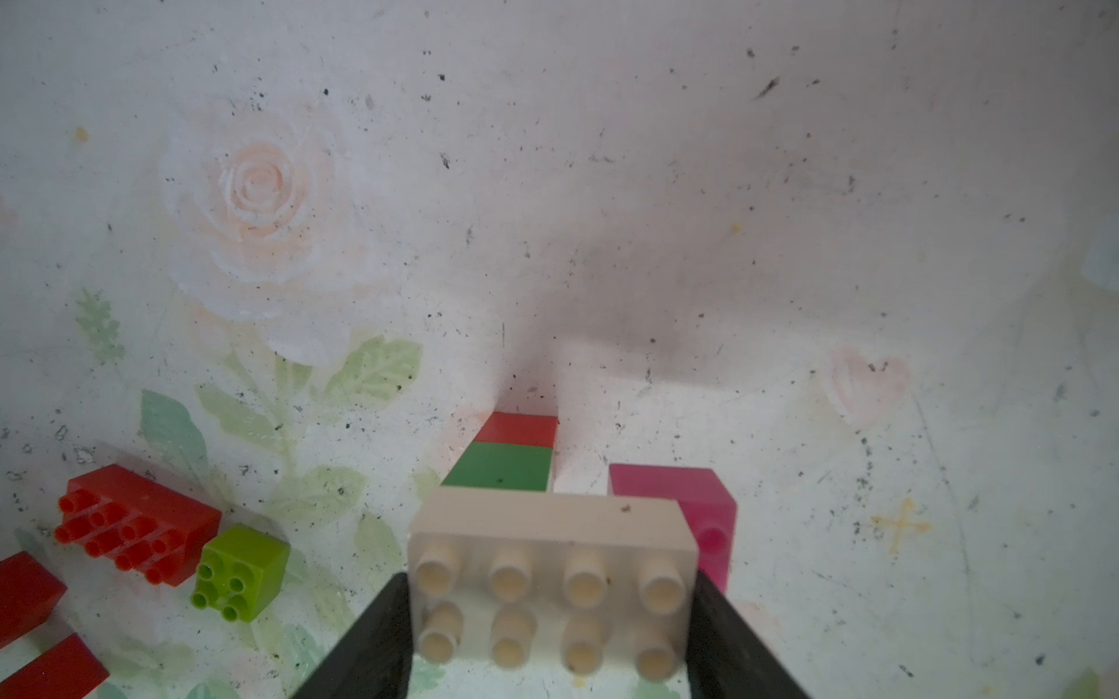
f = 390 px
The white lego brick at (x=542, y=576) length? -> 5.9 centimeters
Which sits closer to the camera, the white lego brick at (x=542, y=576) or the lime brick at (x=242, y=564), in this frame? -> the white lego brick
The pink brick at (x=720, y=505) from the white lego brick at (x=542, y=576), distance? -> 5.9 centimeters
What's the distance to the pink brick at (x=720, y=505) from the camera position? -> 11.3 centimeters
